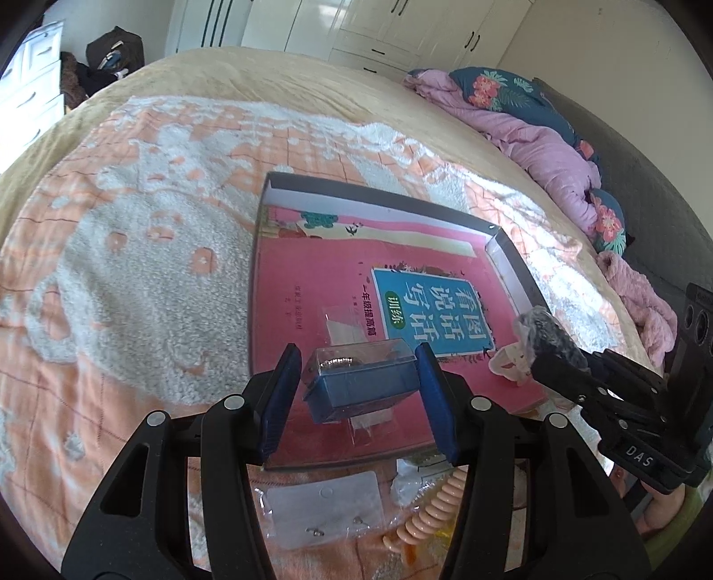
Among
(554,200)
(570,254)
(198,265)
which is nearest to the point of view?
(198,265)

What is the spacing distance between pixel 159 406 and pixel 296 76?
35.66 inches

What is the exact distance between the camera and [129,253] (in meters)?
0.165

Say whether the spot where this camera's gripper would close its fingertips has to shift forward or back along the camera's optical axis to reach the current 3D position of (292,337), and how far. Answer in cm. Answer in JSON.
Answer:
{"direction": "forward", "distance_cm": 4.8}

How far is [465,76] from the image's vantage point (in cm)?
96.5

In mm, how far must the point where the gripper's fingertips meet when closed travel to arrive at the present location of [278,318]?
75

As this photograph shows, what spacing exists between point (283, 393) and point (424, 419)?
0.122m

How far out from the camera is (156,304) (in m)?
0.153

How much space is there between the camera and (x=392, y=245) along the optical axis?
0.900ft

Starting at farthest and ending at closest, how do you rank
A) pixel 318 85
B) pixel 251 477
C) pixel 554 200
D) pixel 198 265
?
pixel 554 200
pixel 318 85
pixel 198 265
pixel 251 477

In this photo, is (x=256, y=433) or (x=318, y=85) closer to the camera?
(x=256, y=433)

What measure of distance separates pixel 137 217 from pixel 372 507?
29.1 centimetres

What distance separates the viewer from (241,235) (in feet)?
0.713

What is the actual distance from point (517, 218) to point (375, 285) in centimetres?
39.4

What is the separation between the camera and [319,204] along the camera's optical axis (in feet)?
0.854

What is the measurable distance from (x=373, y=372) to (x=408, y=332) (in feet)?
0.376

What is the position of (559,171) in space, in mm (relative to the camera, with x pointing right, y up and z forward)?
(828, 461, 824)

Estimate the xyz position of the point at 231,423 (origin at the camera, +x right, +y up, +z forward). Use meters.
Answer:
(-0.037, -0.041, 0.067)

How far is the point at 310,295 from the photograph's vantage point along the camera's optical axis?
20.3 centimetres

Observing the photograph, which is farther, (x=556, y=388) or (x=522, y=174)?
(x=522, y=174)

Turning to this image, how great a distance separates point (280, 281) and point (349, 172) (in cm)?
21.1

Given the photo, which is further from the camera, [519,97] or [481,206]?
[519,97]

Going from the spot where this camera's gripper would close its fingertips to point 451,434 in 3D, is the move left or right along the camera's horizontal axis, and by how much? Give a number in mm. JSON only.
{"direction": "right", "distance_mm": 28}

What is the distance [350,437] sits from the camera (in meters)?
0.148

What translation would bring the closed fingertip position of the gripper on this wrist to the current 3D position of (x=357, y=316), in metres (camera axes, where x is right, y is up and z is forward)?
(0.001, 0.011, 0.076)

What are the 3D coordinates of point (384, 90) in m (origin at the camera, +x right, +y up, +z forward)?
(0.117, 0.805, 0.934)

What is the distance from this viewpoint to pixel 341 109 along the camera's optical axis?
0.539m
